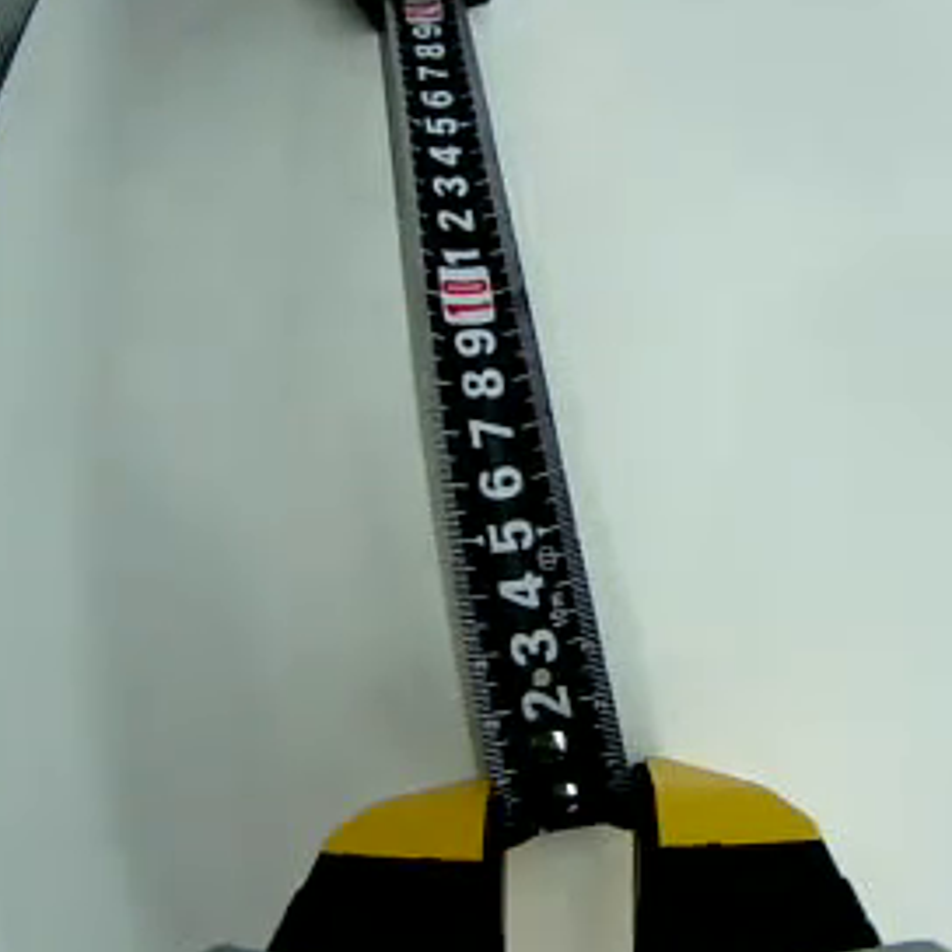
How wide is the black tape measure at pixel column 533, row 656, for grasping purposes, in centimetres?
2.3cm
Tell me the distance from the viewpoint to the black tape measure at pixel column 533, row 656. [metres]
0.121m
